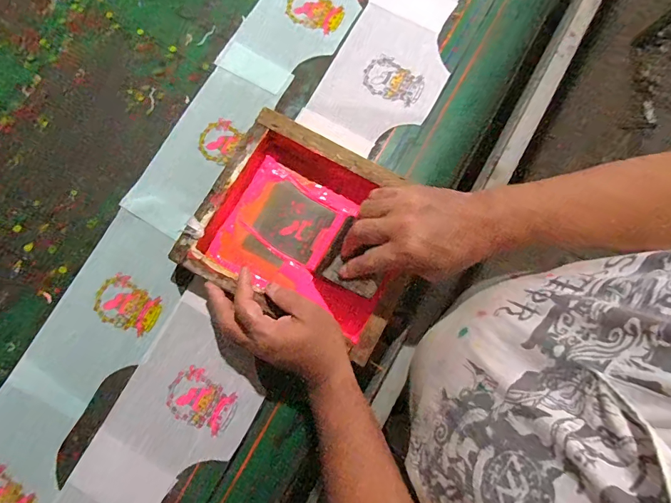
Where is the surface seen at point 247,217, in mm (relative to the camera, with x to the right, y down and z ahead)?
(-117, -44, 513)

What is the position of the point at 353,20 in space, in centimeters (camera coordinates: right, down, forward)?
(2.4, -33.5, 58.2)

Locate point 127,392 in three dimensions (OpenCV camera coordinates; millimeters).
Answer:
(-256, 172, 468)

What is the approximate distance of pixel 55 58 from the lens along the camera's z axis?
53.5 cm

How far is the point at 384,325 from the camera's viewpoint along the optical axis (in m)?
0.474

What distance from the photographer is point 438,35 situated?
58.3 centimetres

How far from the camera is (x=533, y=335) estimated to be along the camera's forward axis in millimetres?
344

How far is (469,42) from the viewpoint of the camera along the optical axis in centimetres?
58.9

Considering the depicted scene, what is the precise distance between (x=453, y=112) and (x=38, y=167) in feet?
1.880

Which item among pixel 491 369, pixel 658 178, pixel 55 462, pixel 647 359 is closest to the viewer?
pixel 647 359

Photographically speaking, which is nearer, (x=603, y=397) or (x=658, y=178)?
(x=603, y=397)

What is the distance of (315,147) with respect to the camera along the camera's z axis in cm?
49.3

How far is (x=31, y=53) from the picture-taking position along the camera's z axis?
1.750 ft

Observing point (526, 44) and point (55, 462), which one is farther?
point (526, 44)

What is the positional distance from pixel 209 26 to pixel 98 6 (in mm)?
167

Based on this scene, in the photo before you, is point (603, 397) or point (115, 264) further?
point (115, 264)

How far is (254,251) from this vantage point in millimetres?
508

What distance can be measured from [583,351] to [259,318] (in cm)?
27.9

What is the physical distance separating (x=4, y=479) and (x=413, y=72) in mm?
726

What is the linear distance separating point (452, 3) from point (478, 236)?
401 millimetres

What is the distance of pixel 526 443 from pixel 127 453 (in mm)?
434

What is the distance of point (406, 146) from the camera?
55.7 cm

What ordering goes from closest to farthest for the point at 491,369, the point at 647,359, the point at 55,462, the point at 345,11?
the point at 647,359, the point at 491,369, the point at 55,462, the point at 345,11
